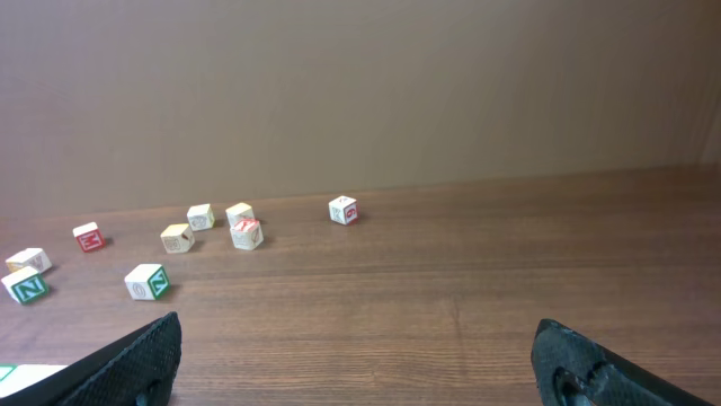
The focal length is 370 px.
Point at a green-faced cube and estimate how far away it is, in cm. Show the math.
Location: (147, 281)
Edges: (147, 264), (147, 299)
Size in the image = 299 - 264 = 35 px
Real size ≈ 4.0 cm
Depth = focal length * real size / size in the image = 370 * 4.0 / 35 = 42.3 cm
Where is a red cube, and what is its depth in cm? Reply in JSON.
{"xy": [86, 232], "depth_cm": 53.9}
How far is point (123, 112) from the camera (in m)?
0.601
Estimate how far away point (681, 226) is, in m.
0.441
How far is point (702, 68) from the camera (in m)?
0.534
